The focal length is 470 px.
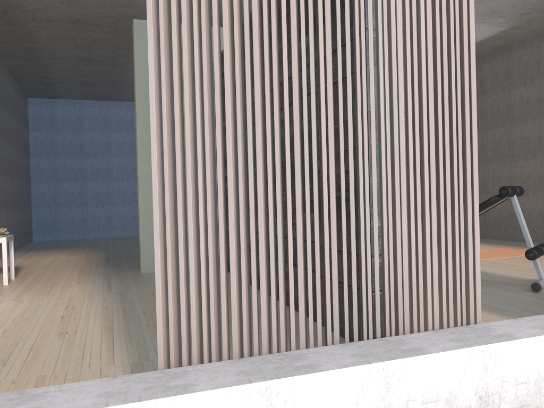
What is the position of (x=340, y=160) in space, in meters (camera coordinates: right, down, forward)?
(0.21, -0.14, 1.46)

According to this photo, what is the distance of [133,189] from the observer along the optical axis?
970 cm

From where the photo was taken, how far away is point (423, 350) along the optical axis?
4.42 ft

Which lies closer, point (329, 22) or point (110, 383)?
point (110, 383)

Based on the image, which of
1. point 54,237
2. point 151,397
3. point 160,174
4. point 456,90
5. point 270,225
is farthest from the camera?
point 54,237

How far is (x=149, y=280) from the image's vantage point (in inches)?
166

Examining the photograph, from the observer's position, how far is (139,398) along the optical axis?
42.4 inches

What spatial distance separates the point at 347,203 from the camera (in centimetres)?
228

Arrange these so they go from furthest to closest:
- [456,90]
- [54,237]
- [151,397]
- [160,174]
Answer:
[54,237] > [456,90] > [160,174] > [151,397]

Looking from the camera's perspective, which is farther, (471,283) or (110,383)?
(471,283)

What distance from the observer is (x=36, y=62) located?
683 cm

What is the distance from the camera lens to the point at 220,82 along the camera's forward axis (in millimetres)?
1360

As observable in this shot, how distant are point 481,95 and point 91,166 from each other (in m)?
7.22

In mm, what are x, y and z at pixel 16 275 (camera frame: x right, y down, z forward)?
(-2592, 724, 4774)

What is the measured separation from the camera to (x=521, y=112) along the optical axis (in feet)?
21.1

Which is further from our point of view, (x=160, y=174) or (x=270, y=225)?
(x=270, y=225)

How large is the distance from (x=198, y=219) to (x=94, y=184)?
877 cm

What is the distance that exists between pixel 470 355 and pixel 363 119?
2.52 feet

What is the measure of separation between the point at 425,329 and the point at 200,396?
2.77 feet

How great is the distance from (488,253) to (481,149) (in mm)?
2340

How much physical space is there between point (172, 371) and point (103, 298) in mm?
2468

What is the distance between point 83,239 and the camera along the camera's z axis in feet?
30.1

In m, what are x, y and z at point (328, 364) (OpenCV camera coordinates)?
(0.15, 0.43, 1.26)
